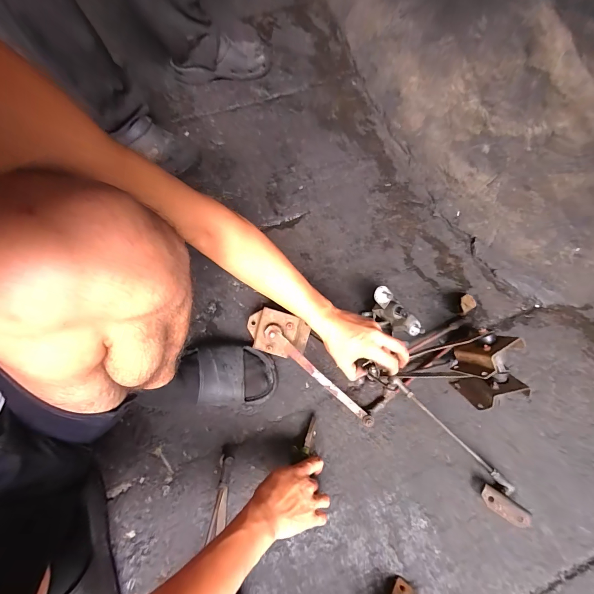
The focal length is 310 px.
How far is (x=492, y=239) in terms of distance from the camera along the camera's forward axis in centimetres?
70.1

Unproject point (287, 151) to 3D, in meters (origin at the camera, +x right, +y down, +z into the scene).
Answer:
(-0.024, -0.383, 0.816)

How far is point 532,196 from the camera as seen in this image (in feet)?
2.309

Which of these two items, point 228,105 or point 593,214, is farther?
point 228,105

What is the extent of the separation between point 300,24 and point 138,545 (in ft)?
4.792

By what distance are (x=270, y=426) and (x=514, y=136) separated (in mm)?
849

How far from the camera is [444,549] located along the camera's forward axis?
1.634ft

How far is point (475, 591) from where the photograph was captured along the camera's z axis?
1.573 feet

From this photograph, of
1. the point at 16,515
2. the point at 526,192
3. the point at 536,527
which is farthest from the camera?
the point at 526,192

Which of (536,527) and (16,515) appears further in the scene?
(536,527)

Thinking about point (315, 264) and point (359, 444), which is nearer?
point (359, 444)

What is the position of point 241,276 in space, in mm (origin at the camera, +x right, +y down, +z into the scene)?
(-80, -29, 452)

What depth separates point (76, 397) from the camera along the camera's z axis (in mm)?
285

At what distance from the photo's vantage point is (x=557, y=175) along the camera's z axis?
2.306ft

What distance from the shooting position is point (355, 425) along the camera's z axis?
1.862ft

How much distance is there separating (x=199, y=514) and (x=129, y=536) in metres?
0.113

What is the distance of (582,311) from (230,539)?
78.4 centimetres

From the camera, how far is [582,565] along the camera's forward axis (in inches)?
19.38

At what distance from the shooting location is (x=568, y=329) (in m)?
0.638

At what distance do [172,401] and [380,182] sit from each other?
68.2 cm

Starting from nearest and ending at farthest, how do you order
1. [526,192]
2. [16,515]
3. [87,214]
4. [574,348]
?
[87,214] < [16,515] < [574,348] < [526,192]

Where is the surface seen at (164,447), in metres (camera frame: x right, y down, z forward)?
(-0.236, 0.268, 0.555)

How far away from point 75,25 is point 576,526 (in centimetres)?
117.7
